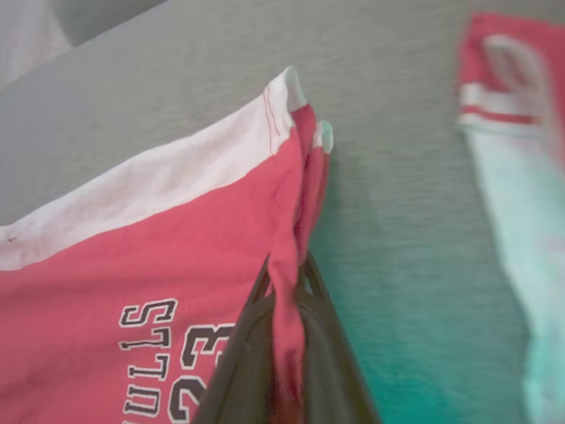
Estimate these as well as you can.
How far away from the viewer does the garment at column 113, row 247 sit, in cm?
14.0 centimetres
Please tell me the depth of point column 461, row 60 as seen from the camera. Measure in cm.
11.9 centimetres
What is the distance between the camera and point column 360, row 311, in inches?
4.2 inches
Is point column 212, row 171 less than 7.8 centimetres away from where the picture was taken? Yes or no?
no
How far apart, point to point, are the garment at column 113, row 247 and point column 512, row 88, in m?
0.179 metres
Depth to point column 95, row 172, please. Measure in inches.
6.8 inches
